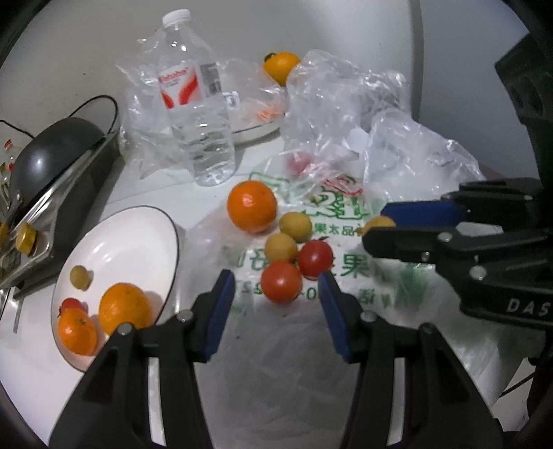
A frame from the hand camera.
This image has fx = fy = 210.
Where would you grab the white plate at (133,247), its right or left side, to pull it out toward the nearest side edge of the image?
left

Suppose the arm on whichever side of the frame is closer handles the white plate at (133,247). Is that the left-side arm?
yes

